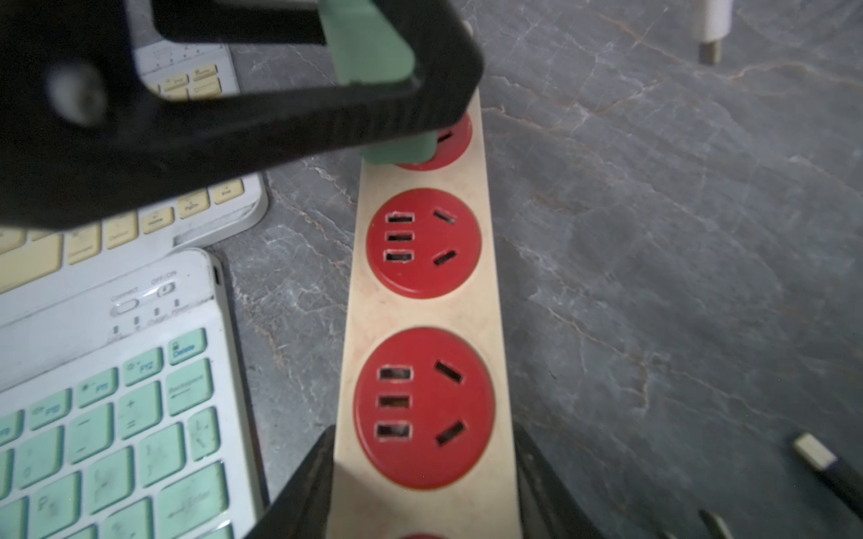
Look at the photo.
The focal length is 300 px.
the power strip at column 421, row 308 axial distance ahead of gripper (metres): 0.012
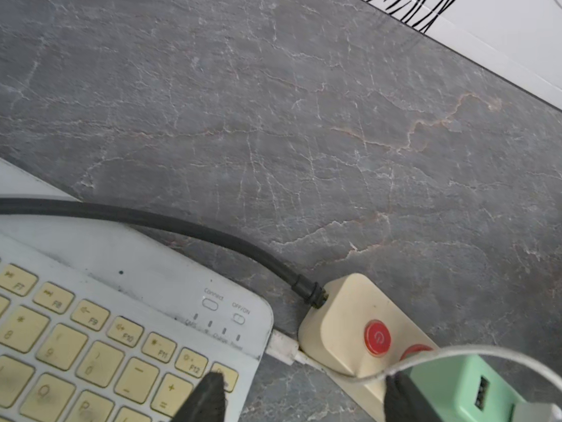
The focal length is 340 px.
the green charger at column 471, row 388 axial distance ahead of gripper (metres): 0.027
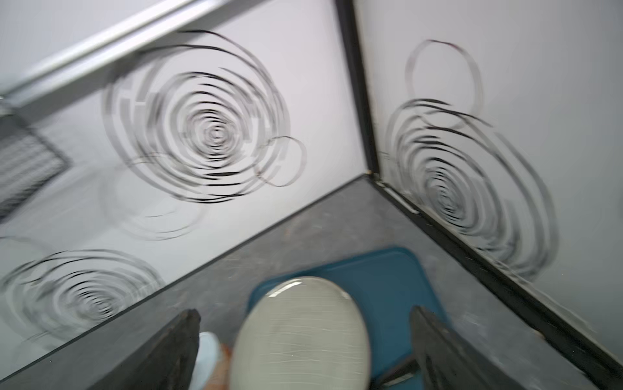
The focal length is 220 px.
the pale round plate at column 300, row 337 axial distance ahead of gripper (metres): 0.142
